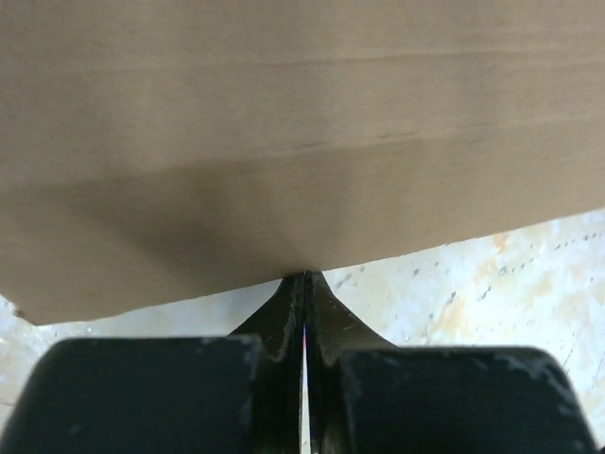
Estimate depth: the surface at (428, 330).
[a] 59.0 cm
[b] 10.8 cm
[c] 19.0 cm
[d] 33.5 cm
c

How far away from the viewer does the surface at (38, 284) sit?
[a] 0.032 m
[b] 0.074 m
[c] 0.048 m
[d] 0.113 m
d

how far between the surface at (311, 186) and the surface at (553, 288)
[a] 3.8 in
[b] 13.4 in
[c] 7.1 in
c

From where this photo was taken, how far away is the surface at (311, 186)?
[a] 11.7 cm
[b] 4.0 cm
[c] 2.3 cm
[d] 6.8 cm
a

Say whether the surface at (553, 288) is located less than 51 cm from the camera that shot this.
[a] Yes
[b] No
a

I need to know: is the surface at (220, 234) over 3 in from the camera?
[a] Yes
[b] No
a

